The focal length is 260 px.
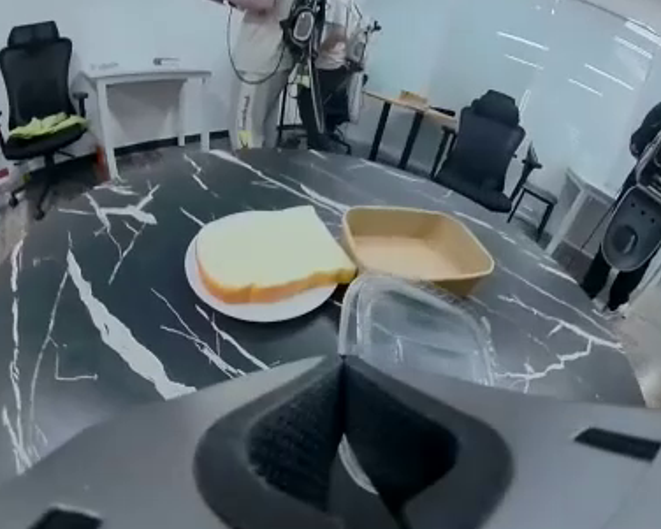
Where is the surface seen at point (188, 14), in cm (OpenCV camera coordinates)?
(-117.9, -198.1, 144.5)

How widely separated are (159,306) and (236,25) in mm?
2817

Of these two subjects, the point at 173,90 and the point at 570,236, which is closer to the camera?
the point at 173,90

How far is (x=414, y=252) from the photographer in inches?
12.85

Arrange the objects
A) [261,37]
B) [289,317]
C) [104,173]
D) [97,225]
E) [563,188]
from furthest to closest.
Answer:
[563,188]
[104,173]
[261,37]
[97,225]
[289,317]

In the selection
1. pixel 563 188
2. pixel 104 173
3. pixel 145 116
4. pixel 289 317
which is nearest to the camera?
pixel 289 317

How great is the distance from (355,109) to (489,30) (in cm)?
183.5

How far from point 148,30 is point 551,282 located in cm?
269.0

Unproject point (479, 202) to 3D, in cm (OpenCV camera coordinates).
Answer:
(88.6, -35.2, 142.1)

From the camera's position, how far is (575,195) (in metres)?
2.048

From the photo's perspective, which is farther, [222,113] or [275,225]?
[222,113]

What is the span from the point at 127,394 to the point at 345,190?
0.384 metres

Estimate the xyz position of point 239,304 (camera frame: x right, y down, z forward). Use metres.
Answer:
(-0.076, 0.035, 0.219)

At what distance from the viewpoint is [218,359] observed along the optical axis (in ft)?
0.625

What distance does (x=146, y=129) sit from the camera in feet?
6.064

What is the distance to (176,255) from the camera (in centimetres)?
25.2

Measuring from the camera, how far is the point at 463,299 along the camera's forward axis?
0.937 ft

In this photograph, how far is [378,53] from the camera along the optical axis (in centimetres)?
254.1

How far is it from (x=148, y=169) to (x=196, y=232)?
19.5 centimetres

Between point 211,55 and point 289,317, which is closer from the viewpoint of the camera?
point 289,317

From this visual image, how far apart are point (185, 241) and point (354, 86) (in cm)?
193.8

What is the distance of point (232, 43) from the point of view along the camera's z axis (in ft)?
6.215

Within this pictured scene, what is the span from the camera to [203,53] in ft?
5.773
